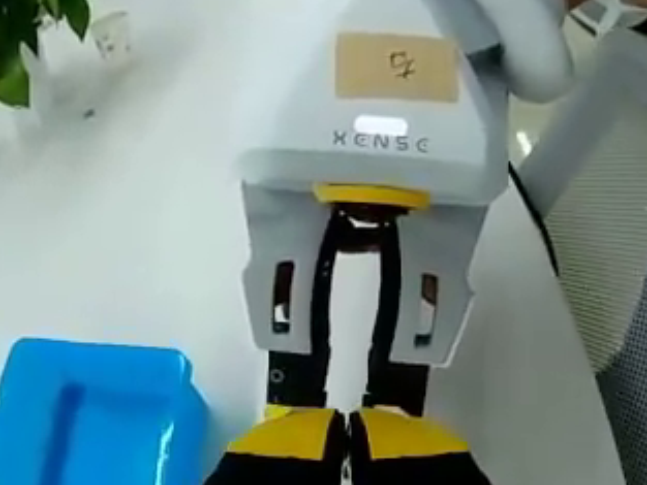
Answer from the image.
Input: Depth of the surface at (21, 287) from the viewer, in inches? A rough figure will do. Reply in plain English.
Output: The surface at (21, 287) has a depth from the camera of 12 in.
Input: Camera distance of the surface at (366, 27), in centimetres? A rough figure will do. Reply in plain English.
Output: In camera coordinates, the surface at (366, 27) has a depth of 8 cm.
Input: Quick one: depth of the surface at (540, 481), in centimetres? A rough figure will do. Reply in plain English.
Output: Looking through the camera, the surface at (540, 481) is about 19 cm away.
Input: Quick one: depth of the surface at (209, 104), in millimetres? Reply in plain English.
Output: In this image, the depth of the surface at (209, 104) is roughly 482 mm.
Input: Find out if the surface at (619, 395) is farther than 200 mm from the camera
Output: Yep
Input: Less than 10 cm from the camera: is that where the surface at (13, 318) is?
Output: Nope
